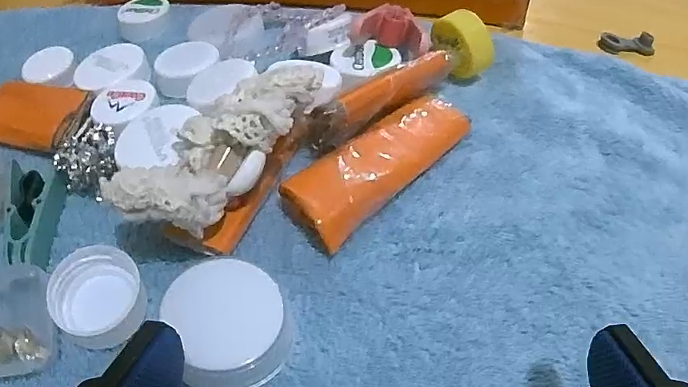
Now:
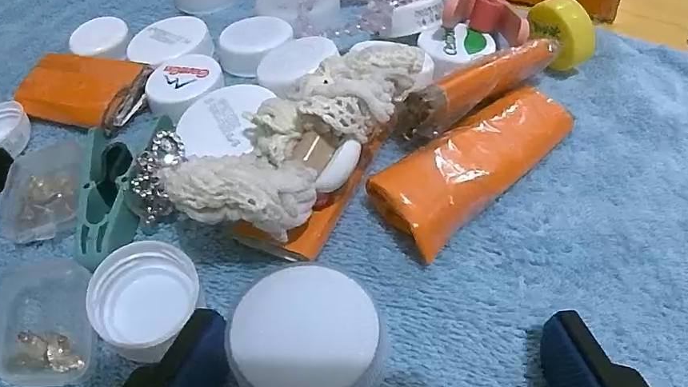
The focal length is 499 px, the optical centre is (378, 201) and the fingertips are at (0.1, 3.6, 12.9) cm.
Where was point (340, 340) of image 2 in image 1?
[251, 321]
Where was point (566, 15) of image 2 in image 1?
[463, 28]
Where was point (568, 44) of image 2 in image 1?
[466, 54]
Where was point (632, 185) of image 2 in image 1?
[526, 181]
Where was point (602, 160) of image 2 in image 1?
[498, 159]
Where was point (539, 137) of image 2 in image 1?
[434, 141]
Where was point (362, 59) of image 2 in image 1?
[268, 80]
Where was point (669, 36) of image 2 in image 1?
[577, 38]
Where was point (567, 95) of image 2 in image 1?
[469, 100]
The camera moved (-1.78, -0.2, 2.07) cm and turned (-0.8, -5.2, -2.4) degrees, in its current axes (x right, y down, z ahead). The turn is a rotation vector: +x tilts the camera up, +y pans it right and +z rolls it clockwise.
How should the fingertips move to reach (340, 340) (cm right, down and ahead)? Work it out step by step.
Match in image 1: (251, 321)
Lens distortion: too large to triangulate
Estimated depth ≈ 9.9 cm
Right of the camera = (x − centre x) × depth ÷ focal length = (340 − 378) × 9.9 ÷ 499 = -0.8 cm
Down from the camera = (y − centre y) × depth ÷ focal length = (340 − 201) × 9.9 ÷ 499 = 2.8 cm
From the fingertips = (right, down, depth) − fingertips = (-0.8, 2.8, 9.9) − (0.1, 3.6, 12.9) = (-0.9, -0.8, -3.0) cm
Is that point where the fingertips would close? maybe
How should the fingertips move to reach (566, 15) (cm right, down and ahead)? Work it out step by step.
Match in image 1: (463, 28)
Lens distortion: too large to triangulate
Estimated depth ≈ 16.9 cm
Right of the camera ≈ 7.1 cm
Down from the camera ≈ -7.0 cm
From the fingertips = (right, down, depth) − fingertips = (7.1, -7.0, 16.9) − (0.1, 3.6, 12.9) = (7.0, -10.6, 4.0) cm
Is that point where the fingertips would close? no
